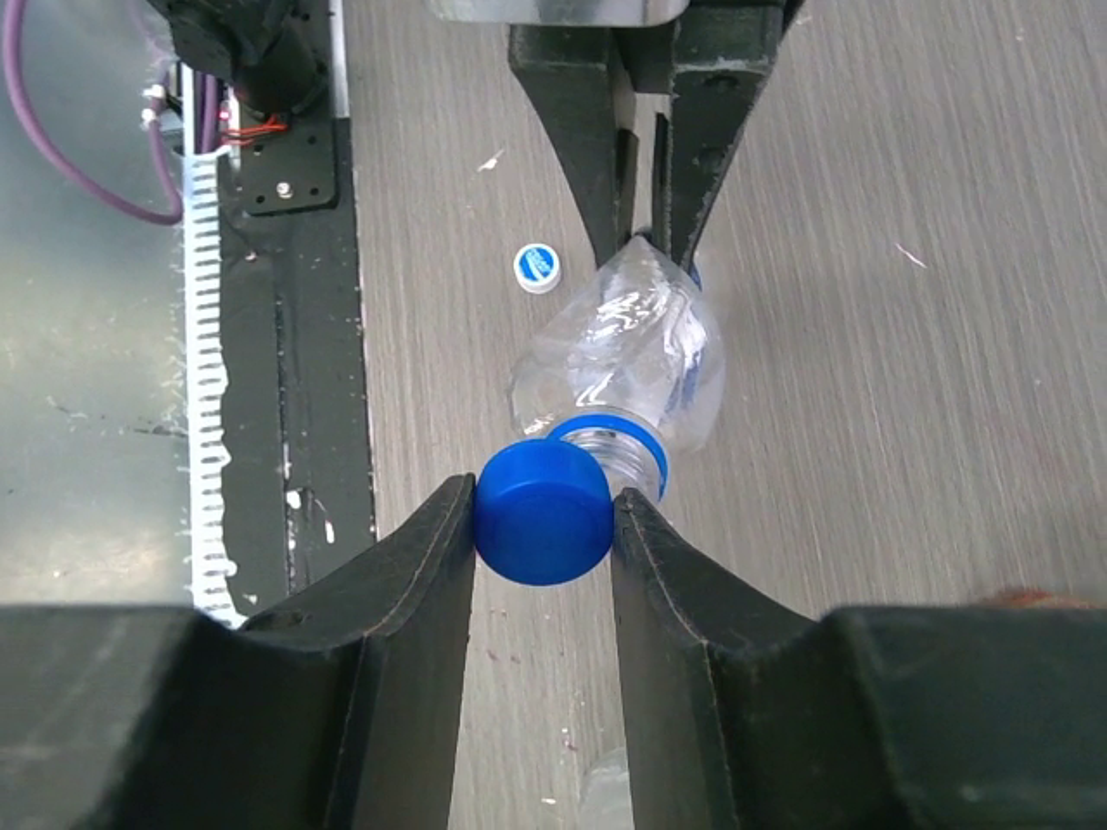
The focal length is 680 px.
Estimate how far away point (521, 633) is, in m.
0.431
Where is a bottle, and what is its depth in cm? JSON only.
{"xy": [616, 384], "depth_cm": 17.3}
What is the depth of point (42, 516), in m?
0.465
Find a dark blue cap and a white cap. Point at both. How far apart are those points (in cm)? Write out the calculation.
Dark blue cap: at (543, 519), depth ~ 13.3 cm
White cap: at (537, 260), depth ~ 45.0 cm
Difference in the image plane ~ 12.3 cm
Depth difference = 45.0 - 13.3 = 31.7 cm
Straight-line distance = sqrt(difference in the image plane**2 + depth difference**2) = sqrt(12.3**2 + 31.7**2) = 34.0 cm
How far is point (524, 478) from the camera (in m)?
0.130
